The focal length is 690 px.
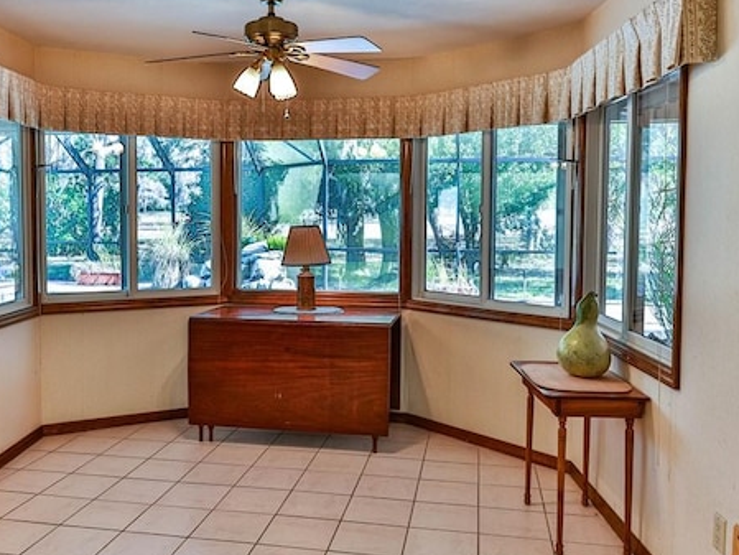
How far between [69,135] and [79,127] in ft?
0.52

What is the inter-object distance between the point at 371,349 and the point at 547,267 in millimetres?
1049

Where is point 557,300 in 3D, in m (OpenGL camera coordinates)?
(0.99, -0.12, -3.76)

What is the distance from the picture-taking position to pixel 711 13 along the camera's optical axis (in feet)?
7.25

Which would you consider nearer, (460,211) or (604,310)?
(604,310)

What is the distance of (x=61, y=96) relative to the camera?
3.82 m

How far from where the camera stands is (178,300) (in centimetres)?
434

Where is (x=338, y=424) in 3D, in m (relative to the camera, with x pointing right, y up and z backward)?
(-0.18, -0.82, -3.90)

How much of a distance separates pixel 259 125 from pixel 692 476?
121 inches

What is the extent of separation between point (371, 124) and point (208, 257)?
135cm

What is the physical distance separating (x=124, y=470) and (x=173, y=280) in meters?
1.29

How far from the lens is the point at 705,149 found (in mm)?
2292

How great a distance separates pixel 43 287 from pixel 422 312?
2.26m

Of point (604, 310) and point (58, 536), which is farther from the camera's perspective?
point (604, 310)

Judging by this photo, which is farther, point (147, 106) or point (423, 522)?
point (147, 106)

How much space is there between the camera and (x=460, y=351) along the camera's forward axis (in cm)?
413

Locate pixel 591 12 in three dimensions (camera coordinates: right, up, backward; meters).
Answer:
(1.04, 1.25, -3.31)

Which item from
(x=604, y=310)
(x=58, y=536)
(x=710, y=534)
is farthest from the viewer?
(x=604, y=310)

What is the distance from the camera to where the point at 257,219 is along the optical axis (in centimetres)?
448

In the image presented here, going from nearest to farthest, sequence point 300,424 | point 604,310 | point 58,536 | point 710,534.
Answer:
1. point 710,534
2. point 58,536
3. point 604,310
4. point 300,424

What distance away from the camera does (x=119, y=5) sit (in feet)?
10.1

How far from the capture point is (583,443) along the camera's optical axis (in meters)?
3.34

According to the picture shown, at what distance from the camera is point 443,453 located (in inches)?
155
